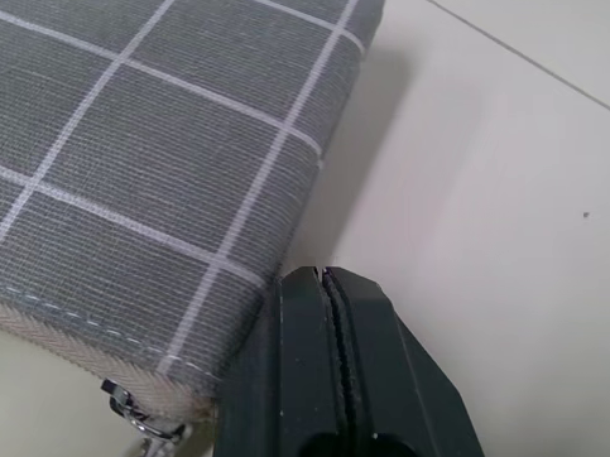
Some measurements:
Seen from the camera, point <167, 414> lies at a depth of 8.1 cm.
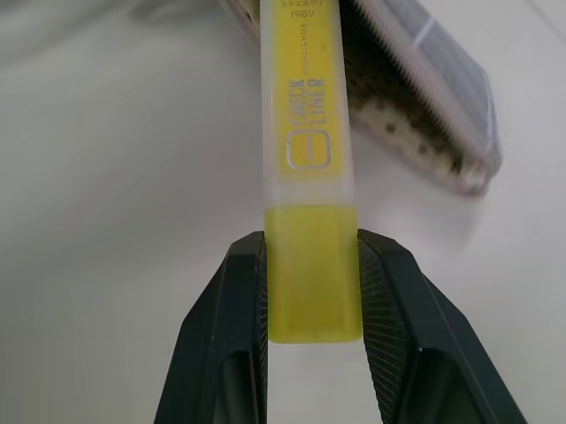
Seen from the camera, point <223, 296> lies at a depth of 6.7 cm.
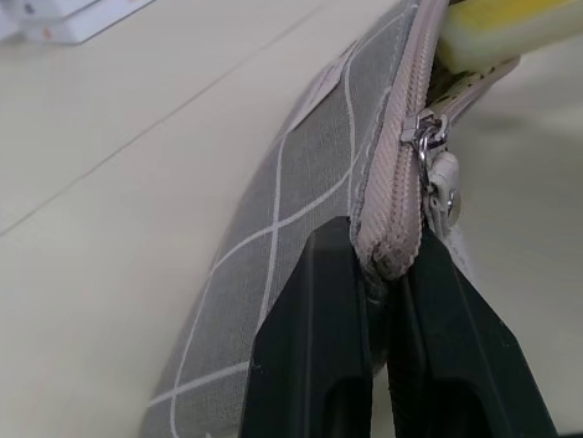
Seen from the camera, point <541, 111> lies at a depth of 21.2 cm.
